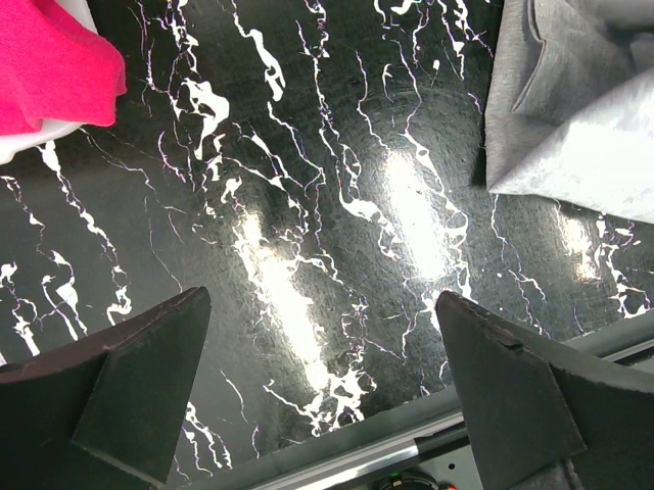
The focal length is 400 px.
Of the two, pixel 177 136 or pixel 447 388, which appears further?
pixel 447 388

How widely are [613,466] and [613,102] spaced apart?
241 mm

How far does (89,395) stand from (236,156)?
0.823ft

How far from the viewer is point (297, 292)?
0.326 m

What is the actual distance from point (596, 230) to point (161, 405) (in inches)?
13.94

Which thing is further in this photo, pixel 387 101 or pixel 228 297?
pixel 228 297

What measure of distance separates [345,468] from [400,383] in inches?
3.80

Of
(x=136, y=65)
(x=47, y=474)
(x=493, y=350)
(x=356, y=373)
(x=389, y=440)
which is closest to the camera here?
(x=47, y=474)

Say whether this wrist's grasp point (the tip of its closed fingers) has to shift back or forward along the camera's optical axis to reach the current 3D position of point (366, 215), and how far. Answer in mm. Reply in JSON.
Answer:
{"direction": "forward", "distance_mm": 169}

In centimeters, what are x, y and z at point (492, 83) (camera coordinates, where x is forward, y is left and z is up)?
(30.4, -12.6, 12.7)

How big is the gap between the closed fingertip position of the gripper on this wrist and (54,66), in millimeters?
141

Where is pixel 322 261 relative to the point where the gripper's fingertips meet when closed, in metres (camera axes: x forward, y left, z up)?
(0.173, 0.003, 0.009)

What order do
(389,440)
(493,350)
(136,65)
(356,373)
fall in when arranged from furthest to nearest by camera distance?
(389,440) → (356,373) → (136,65) → (493,350)

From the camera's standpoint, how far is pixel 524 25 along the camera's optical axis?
0.298 metres

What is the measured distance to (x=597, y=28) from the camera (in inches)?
11.75

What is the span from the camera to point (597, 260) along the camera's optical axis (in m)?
0.335

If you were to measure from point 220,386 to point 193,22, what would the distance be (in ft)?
0.937

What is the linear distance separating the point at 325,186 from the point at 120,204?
0.160 m

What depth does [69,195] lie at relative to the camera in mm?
303

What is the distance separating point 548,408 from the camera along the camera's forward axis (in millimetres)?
77

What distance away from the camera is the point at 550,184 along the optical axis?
272 millimetres

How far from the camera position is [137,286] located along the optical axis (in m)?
0.318

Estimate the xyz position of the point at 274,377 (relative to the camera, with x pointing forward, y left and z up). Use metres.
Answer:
(0.338, 0.046, -0.109)

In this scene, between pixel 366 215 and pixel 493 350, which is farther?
pixel 366 215

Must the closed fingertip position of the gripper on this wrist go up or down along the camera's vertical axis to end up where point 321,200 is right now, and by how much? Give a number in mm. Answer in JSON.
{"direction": "up", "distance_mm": 57}

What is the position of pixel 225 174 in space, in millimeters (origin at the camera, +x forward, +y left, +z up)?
(306, 79, 58)

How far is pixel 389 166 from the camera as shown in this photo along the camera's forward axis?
31.2cm
